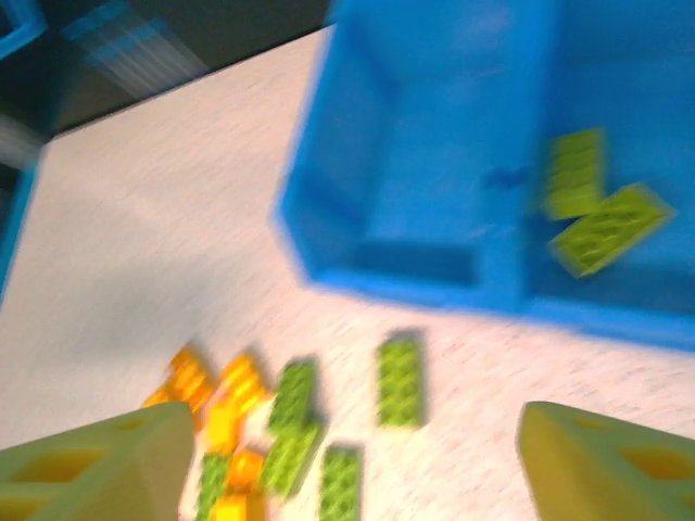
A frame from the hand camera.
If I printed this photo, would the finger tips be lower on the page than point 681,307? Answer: yes
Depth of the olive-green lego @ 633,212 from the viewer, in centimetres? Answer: 27.7 cm
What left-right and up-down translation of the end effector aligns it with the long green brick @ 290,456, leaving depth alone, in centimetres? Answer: left by 5.0 cm and down by 22.0 cm
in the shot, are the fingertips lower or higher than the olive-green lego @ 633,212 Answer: lower
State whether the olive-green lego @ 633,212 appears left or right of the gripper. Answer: right
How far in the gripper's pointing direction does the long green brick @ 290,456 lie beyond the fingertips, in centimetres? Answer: 17.1 cm
